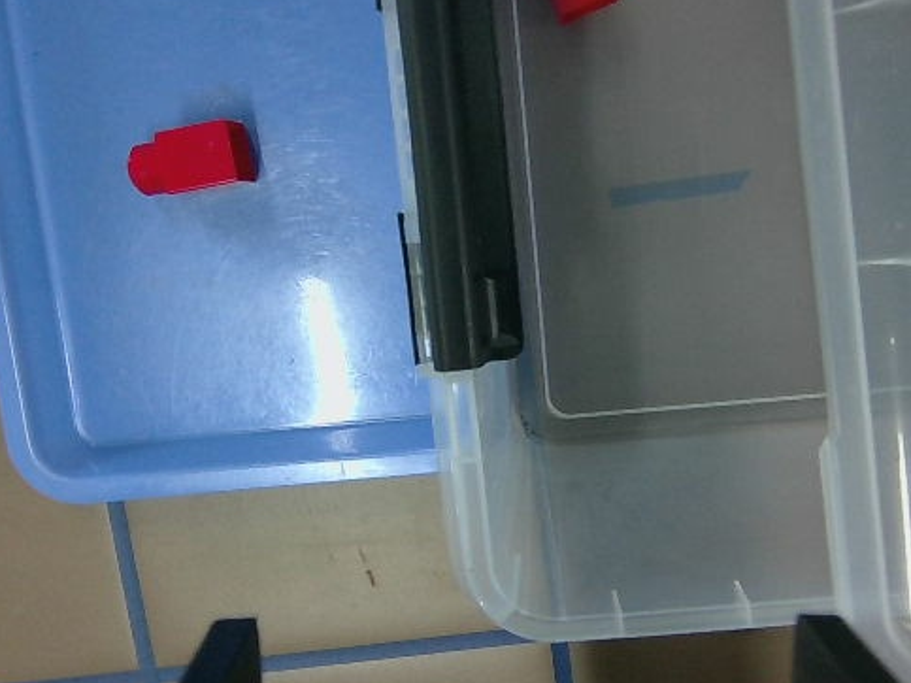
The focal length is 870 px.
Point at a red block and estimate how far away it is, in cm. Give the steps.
Pixel: (206, 155)
Edge pixels: (130, 167), (251, 147)
Apparent span = √((251 − 130)² + (167 − 147)²) = 123 px
Actual span ≈ 6.0 cm
Distance from the camera = focal length × actual span / apparent span = 870 × 6.0 / 123 = 42.4 cm
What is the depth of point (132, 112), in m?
0.463
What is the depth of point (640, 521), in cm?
38.2
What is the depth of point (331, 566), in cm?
49.5
